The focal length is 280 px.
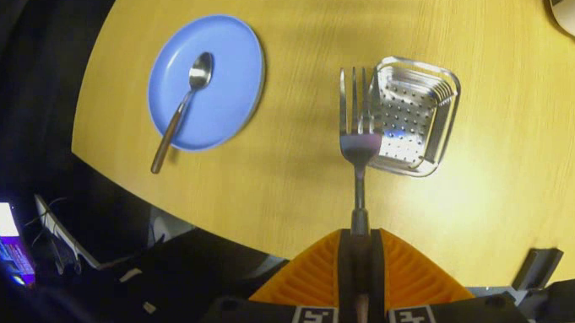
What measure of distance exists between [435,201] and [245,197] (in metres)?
0.245

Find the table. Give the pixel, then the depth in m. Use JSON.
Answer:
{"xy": [534, 149], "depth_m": 0.232}

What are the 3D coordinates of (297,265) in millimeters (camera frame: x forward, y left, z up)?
(111, -2, -51)

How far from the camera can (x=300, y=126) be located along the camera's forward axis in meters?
0.341

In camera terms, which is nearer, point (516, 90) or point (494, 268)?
point (516, 90)

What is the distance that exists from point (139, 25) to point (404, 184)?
0.593m

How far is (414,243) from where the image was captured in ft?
0.980

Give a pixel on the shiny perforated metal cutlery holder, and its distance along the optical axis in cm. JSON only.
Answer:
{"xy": [418, 114], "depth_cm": 27.3}

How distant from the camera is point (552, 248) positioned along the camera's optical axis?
0.741ft

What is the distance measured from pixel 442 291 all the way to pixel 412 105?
0.812 ft

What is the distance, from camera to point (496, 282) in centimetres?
26.2

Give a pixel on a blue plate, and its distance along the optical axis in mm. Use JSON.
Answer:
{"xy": [230, 56], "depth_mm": 363}

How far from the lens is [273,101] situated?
0.353m

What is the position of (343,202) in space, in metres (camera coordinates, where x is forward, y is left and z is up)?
(0.327, -0.065, -0.058)

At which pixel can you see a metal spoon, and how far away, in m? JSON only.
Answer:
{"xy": [183, 107], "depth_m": 0.378}

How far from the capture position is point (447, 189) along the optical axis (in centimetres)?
27.8

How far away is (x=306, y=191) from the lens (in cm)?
34.5

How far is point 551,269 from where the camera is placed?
0.219 metres

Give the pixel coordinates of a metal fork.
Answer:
(357, 126)

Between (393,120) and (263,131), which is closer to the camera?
(393,120)

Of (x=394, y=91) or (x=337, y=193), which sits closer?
(x=394, y=91)

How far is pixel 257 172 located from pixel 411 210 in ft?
0.660
